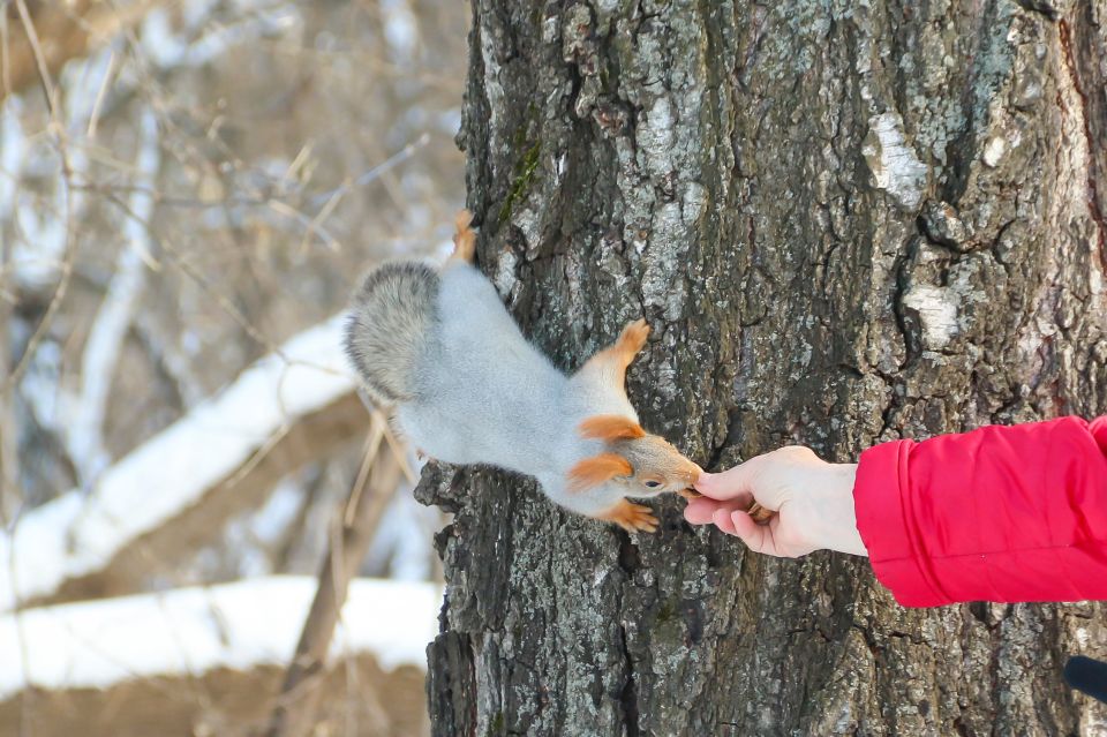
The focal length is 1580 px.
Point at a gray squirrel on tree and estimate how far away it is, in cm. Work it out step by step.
Position in the image: (505, 390)
Edges: (356, 293), (695, 494)
Apparent span = √((695 − 356)² + (494 − 293)²) = 394 px
True span ≈ 26.0 cm
Depth = focal length × true span ÷ apparent span = 1580 × 26.0 ÷ 394 = 104.3 cm
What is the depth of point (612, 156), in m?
1.005
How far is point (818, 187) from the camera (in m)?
0.976
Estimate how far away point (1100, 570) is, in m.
0.893
